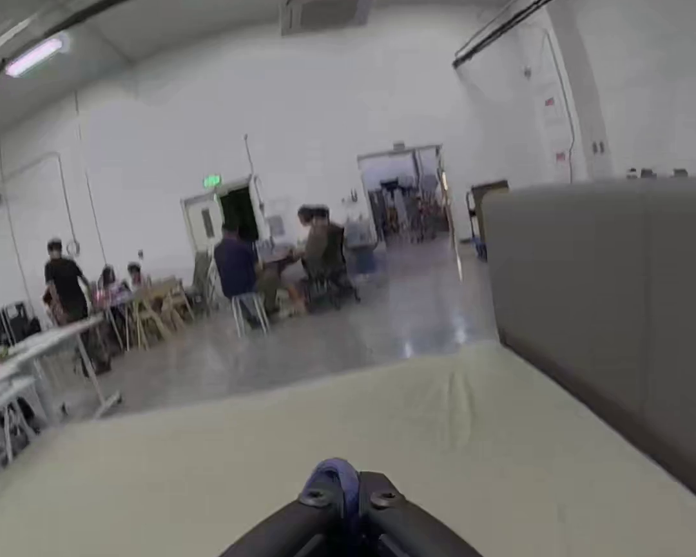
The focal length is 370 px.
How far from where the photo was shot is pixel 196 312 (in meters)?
5.701

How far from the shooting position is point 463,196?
278.38 inches

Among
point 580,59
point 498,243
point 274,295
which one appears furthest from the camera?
point 580,59

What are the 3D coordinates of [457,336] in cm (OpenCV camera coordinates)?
(87.5, 45.3, 279.9)

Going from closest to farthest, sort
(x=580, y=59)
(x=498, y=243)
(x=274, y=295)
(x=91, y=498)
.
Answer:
1. (x=91, y=498)
2. (x=498, y=243)
3. (x=274, y=295)
4. (x=580, y=59)

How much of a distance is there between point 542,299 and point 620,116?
23.192 ft

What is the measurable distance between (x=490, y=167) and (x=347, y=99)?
3149 millimetres

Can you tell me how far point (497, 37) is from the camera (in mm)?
5067

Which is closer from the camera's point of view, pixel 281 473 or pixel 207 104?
pixel 281 473

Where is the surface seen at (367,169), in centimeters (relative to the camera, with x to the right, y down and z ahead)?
(38.2, -214.7, 700.4)

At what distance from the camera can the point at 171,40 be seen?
5642 millimetres

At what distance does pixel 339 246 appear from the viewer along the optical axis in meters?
4.301

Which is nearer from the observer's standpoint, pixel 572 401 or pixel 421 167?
pixel 572 401

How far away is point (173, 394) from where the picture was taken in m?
2.693

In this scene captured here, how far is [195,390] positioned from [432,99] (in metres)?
6.656

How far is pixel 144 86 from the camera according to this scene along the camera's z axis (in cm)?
598.3

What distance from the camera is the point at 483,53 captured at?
657.0cm

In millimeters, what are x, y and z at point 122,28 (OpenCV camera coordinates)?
(-3830, -4436, 4622)

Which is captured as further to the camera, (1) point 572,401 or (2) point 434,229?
(2) point 434,229

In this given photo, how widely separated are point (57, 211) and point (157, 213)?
2478mm

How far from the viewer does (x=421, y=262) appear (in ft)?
20.186

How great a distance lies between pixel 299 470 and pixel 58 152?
8.519 metres

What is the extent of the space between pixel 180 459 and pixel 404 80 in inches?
290.76
